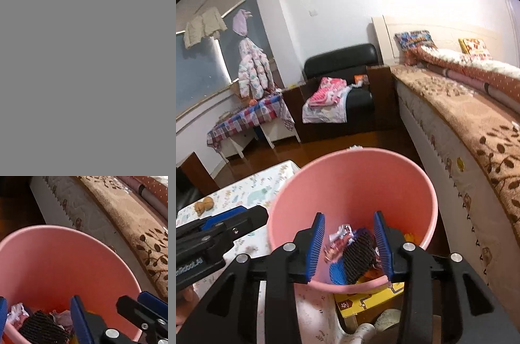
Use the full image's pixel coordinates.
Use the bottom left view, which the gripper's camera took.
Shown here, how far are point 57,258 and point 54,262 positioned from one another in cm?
1.0

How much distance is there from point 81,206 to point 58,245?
439mm

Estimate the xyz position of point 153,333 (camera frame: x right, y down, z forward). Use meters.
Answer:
(0.054, 0.053, 0.119)

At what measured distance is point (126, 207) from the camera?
0.579 meters

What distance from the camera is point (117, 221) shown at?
53.5cm

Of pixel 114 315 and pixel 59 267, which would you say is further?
pixel 59 267

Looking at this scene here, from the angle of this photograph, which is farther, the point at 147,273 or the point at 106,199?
the point at 106,199

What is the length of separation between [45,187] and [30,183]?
0.325 metres

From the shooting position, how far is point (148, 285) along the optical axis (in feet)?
1.460

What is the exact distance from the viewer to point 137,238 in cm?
48.4

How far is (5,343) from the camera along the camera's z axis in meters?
0.166

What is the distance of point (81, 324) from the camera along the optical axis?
95 mm

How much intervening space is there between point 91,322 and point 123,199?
0.601 meters

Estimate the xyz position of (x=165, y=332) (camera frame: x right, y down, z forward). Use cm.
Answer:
(6.0, 5.0, 11.0)

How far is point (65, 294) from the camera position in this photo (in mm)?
363

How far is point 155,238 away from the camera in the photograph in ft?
1.642

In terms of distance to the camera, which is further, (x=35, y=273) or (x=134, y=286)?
(x=35, y=273)
